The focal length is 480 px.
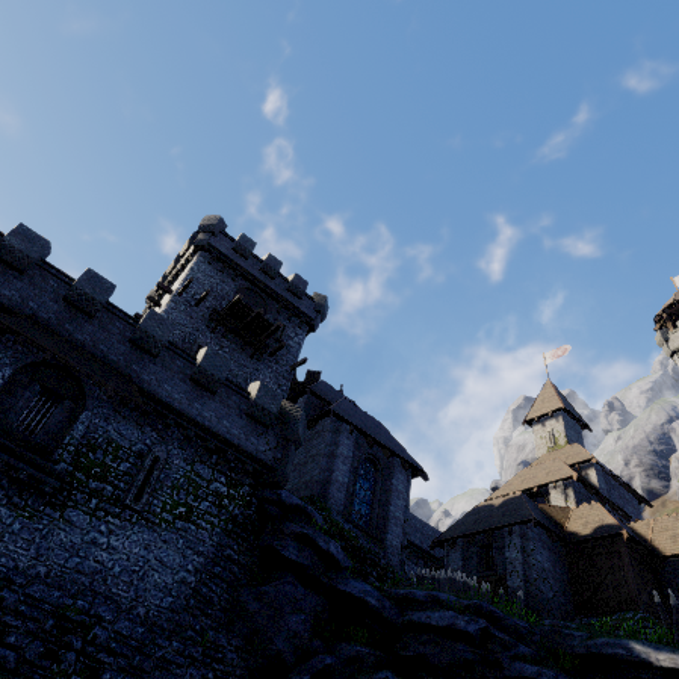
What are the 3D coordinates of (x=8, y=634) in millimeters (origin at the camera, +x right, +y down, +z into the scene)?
(-9327, 8296, 12678)

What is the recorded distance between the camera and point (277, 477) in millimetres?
21120

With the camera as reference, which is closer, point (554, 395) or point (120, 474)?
point (120, 474)

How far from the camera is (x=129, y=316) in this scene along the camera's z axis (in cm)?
2000

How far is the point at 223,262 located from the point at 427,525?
1154 inches

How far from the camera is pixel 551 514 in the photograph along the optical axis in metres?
30.8

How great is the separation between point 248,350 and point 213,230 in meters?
9.13

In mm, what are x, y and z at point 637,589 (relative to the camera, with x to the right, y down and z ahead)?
(14300, 12177, 25255)

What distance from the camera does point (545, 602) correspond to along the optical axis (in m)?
25.0

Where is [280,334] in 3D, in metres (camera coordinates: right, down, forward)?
(-4.34, -0.29, 33.95)

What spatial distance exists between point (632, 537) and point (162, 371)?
81.9ft

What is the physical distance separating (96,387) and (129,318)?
350cm

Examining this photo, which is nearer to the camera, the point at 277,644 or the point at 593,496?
the point at 277,644

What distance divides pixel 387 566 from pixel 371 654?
571 centimetres

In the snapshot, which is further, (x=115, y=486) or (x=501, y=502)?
(x=501, y=502)

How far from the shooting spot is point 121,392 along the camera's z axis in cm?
1732

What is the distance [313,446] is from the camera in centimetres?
2532

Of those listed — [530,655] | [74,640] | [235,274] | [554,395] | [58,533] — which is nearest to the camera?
[74,640]

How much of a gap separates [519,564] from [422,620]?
407 inches

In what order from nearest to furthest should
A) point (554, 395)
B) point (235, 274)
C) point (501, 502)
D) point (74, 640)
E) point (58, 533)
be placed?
point (74, 640) → point (58, 533) → point (501, 502) → point (235, 274) → point (554, 395)

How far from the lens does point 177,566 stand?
669 inches

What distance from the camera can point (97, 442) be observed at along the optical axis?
17061 millimetres

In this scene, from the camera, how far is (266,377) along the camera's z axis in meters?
31.6
